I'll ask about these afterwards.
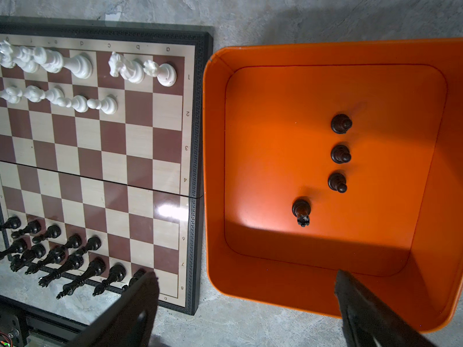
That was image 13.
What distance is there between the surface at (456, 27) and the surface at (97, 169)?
Estimated: 34.7 cm.

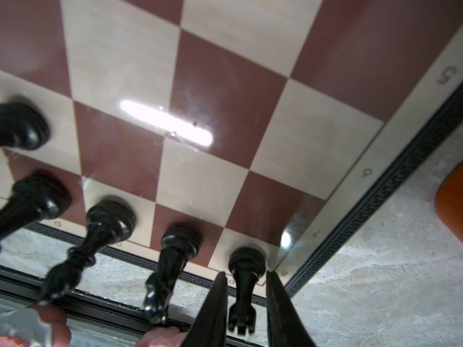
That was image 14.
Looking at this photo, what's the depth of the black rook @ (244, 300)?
Roughly 7.8 cm.

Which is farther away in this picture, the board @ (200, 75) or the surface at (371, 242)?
The surface at (371, 242) lies farther out.

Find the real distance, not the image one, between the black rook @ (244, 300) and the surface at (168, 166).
Approximately 5.7 cm.

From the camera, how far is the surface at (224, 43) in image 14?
I'd say 5.2 cm.

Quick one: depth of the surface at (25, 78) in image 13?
It's roughly 22.9 cm from the lens.

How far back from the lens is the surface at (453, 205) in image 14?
Roughly 7.2 cm from the viewpoint.

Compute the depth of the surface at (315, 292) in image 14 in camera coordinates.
About 13.0 cm from the camera.

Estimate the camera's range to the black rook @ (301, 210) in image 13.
Around 17.7 cm.

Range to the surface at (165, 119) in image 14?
That's 6.6 cm.

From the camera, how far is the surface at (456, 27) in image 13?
Depth: 13.3 cm.

